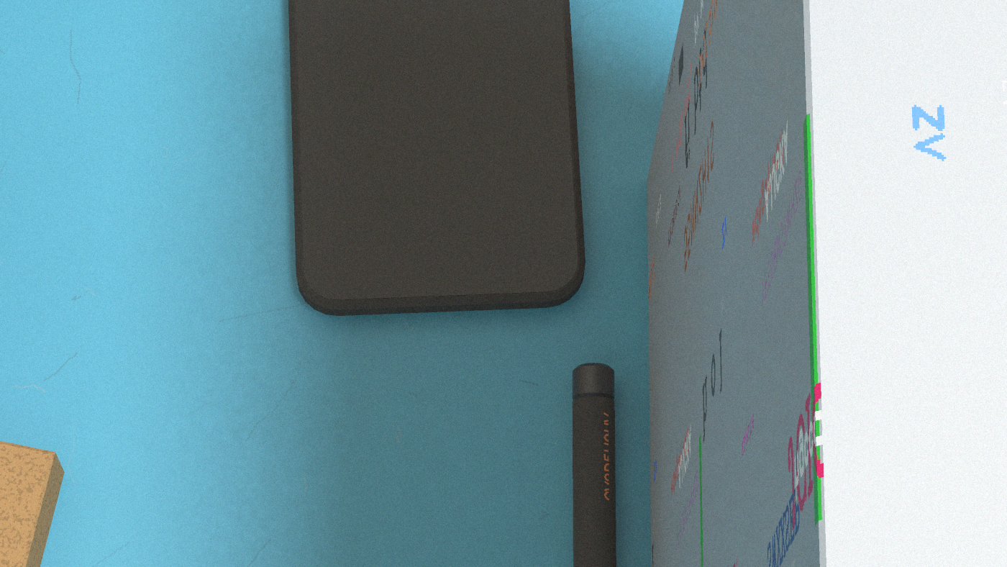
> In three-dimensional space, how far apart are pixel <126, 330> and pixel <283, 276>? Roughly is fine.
41 mm
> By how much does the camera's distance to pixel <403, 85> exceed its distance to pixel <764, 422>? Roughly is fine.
270 mm
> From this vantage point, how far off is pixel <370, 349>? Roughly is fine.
723 mm
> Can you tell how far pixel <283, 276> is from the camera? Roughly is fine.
728 mm
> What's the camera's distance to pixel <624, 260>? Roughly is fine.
732 mm
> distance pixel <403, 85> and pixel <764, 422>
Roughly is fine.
287 mm
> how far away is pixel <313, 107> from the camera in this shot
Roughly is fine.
734 mm
